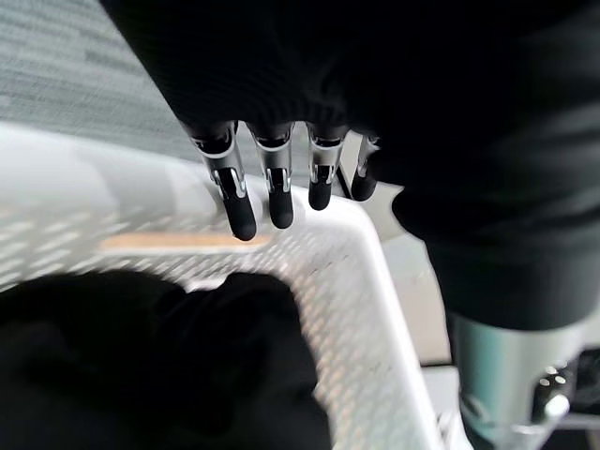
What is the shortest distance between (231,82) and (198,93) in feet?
0.033

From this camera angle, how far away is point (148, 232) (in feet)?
0.517

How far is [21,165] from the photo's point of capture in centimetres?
10.8

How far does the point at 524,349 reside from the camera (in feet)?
0.204

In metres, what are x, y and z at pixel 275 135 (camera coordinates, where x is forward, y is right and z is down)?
(0.111, -0.012, -0.041)

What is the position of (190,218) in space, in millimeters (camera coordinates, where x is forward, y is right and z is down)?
(158, -62, -13)

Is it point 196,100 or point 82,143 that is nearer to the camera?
point 196,100

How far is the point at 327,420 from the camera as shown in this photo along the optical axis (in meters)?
0.198

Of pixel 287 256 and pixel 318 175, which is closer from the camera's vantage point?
pixel 318 175

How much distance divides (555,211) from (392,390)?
20.0 cm

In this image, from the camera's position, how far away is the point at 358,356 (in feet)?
0.746

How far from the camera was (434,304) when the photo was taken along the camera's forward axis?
307 mm

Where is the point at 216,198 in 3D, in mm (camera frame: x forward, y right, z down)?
(157, -48, -24)

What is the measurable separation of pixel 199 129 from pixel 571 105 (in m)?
0.089

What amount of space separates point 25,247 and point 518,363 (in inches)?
7.76

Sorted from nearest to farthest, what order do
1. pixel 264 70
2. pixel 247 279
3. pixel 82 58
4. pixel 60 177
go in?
pixel 264 70, pixel 60 177, pixel 247 279, pixel 82 58

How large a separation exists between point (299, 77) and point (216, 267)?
177 millimetres

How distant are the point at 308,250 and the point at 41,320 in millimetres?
166

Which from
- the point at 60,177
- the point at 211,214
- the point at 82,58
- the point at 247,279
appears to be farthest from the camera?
the point at 82,58

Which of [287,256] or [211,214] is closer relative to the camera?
[211,214]

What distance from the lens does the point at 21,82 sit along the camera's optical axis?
51.9 centimetres

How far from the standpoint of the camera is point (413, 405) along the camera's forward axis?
20.4 cm

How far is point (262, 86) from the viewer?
0.226 feet
